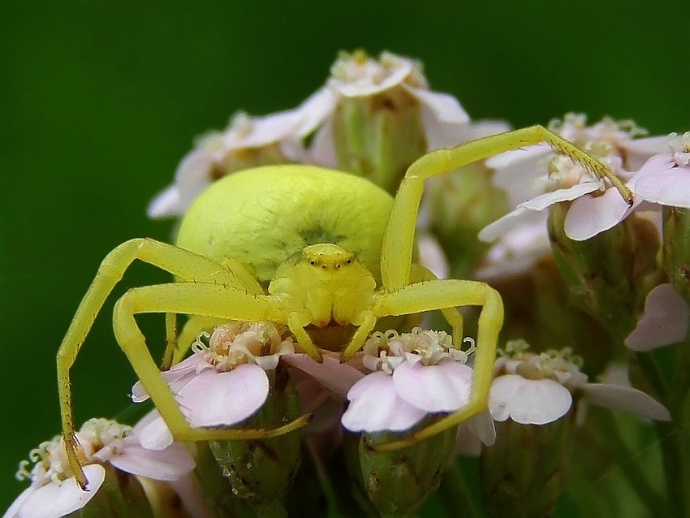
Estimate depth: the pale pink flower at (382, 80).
The depth is 1.9 in.
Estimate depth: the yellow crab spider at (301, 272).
The depth is 1.5 in.
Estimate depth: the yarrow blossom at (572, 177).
The depth is 1.6 in.
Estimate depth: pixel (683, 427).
The depth is 1.5 in.
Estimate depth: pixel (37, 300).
The depth is 2.5 in.
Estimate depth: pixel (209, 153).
The depth is 1.9 in.
